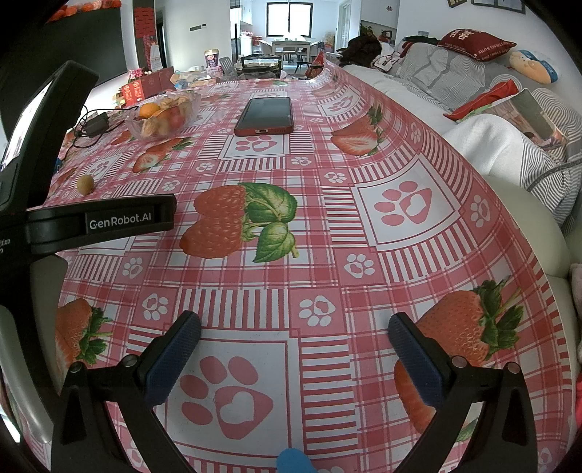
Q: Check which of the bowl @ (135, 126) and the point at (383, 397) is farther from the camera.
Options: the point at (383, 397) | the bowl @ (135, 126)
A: the bowl @ (135, 126)
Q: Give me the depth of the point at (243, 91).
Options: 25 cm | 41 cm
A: 41 cm
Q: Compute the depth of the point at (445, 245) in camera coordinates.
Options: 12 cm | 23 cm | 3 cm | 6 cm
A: 12 cm
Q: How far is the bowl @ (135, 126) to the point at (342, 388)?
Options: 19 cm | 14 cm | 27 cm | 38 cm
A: 38 cm
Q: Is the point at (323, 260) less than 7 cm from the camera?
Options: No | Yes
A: No
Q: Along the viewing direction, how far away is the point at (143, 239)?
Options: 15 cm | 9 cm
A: 15 cm
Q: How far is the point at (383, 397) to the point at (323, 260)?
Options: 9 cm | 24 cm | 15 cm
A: 9 cm
